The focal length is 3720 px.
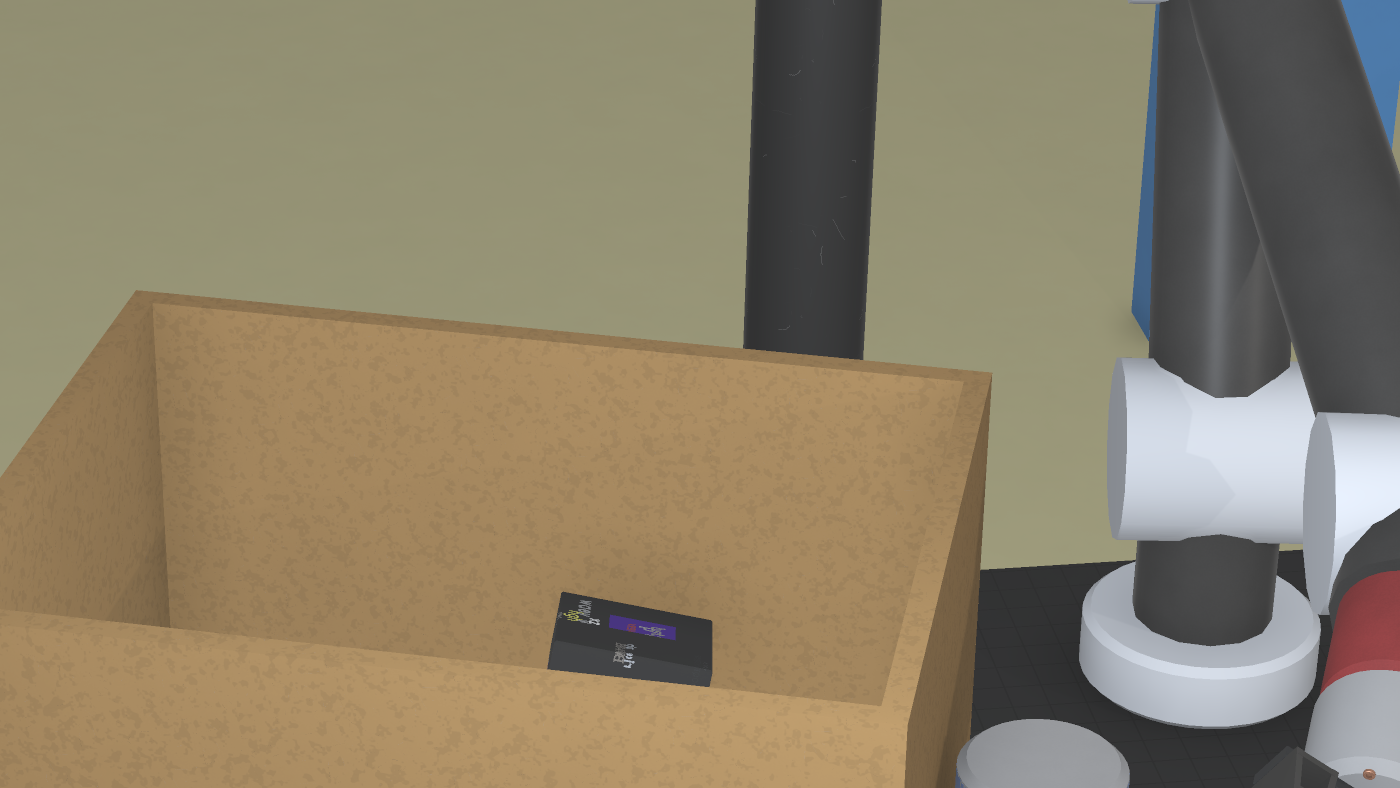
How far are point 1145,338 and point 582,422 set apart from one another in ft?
6.43

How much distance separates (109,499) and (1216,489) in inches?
20.48

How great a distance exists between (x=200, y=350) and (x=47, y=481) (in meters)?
0.15

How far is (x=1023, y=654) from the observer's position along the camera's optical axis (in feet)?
6.16

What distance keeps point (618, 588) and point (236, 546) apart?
0.608 ft

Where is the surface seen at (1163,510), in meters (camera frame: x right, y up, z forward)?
(0.221, -0.056, 1.776)

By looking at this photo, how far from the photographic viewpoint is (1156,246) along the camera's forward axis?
5.890 feet

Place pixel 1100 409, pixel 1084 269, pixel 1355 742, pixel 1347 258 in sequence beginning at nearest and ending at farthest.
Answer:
pixel 1355 742 < pixel 1347 258 < pixel 1100 409 < pixel 1084 269

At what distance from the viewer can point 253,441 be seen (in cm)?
174.1

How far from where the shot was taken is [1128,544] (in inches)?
127.74

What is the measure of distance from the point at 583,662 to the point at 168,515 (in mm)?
244

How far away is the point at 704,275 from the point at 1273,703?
1934 millimetres

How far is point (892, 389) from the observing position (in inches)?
65.73

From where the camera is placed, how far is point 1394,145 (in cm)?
403.2

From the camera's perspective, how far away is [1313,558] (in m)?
1.64

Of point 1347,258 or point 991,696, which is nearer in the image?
point 1347,258

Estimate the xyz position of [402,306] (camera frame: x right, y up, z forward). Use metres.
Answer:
(-0.291, 0.086, 3.637)

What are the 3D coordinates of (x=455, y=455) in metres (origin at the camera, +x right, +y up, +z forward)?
(-0.114, -0.029, 1.725)

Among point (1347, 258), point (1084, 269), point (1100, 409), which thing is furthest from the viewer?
point (1084, 269)

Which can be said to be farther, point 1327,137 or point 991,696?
point 991,696

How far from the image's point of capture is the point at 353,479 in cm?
174.1

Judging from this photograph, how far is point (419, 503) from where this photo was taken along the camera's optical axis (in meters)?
1.74
